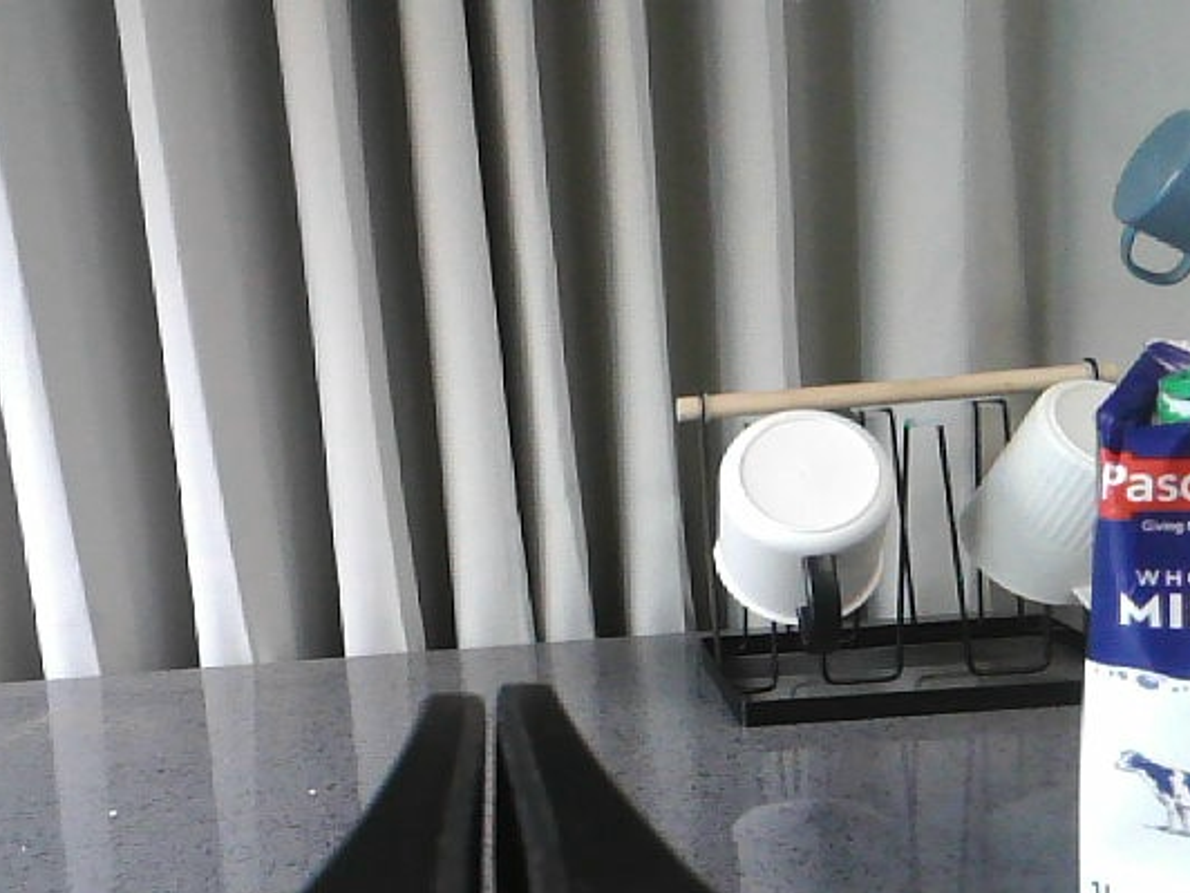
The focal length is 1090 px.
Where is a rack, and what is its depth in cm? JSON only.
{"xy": [904, 665], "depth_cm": 68.3}
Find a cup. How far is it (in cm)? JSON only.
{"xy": [1030, 520], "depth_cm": 58.6}
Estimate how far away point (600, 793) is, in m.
0.090
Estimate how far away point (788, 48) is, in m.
0.739
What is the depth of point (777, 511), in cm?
56.2
